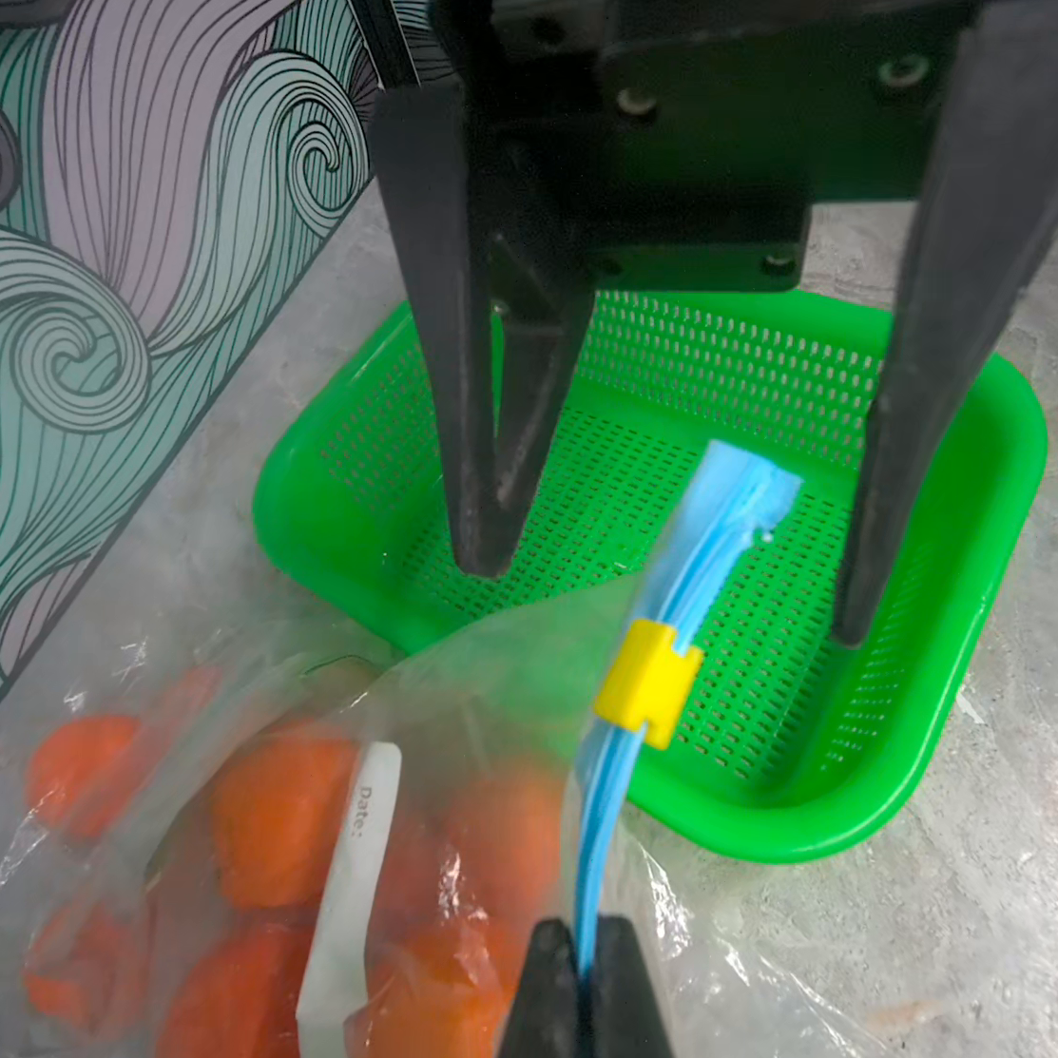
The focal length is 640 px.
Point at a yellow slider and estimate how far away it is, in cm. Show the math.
Location: (645, 682)
Endpoints: (628, 730), (673, 630)
Size in pixels = sqrt((673 - 628)**2 + (730 - 630)**2) = 110 px
Physical size ~ 1.3 cm
Depth = focal length * physical size / size in pixels = 640 * 1.3 / 110 = 7.6 cm
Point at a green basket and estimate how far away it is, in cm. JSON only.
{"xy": [912, 644], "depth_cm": 27.0}
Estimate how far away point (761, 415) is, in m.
0.403
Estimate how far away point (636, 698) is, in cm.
8.1
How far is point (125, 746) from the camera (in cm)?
35.4
